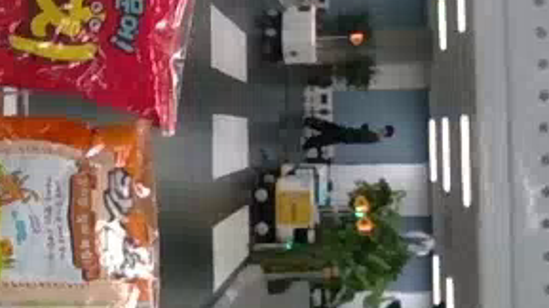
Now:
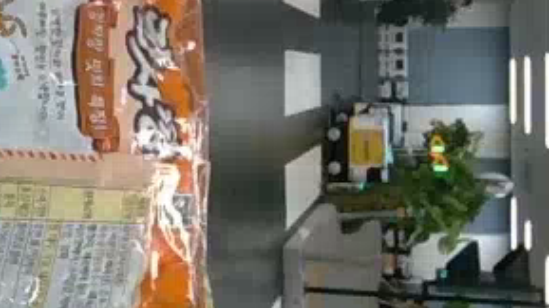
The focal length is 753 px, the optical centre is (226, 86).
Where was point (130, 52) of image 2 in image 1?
[106, 205]
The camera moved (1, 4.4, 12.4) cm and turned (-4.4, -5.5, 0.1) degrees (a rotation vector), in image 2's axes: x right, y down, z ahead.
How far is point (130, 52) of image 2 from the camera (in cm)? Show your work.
Same point in image 1: (106, 205)
Lens distortion: small
Without the rotation = (106, 205) rotated by (4.4, 5.5, -0.1) degrees = (180, 145)
Parallax in y = 145 - 52 = 93 px
Pixels from centre = 145 - 86 = 59 px
Depth = (focal length * move down - pixels from centre * move ahead) / parallax = (753 * 4.4 - 59 * 12.4) / 93 = (3313.2 - 731.6) / 93 = 2581.6 / 93 = 27.8 cm
